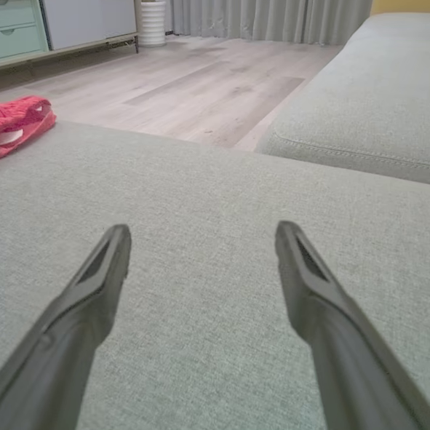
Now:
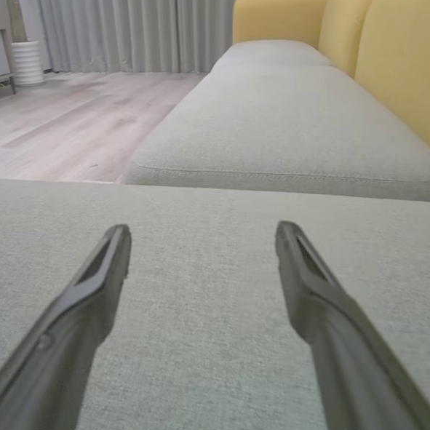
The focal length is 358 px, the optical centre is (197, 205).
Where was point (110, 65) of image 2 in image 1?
[230, 30]
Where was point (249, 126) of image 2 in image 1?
[415, 107]
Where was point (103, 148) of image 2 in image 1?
[218, 115]
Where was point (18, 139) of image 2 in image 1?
[138, 97]
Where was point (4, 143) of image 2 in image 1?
[125, 100]
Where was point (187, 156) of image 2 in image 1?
[339, 133]
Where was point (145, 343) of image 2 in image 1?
hidden
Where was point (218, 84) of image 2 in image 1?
[365, 56]
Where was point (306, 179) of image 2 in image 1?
out of view
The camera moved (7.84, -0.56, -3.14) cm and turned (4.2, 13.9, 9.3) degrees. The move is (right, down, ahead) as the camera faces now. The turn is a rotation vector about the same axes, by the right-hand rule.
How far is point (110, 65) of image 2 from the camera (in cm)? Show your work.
Match in image 1: (230, 30)
Lens distortion: small
Corrected for the turn = (230, 30) rotated by (-4.2, -13.9, -9.3) degrees = (117, 63)
Parallax in x = 117 - 110 = 7 px, too small to triangulate
Estimated depth ≈ 379.7 cm
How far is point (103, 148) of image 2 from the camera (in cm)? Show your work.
Match in image 1: (218, 115)
Lens distortion: small
Corrected for the turn = (218, 115) rotated by (-4.2, -13.9, -9.3) degrees = (118, 146)
Parallax in x = 118 - 103 = 15 px
Pixels from centre = 118 - 197 = -79 px
Depth = (focal length * move right - pixels from centre * move ahead) / parallax = (358 * 7.84 - (-79) * (-3.14)) / 15 = (2806.72 - 248.06) / 15 = 2558.66 / 15 = 170.6 cm
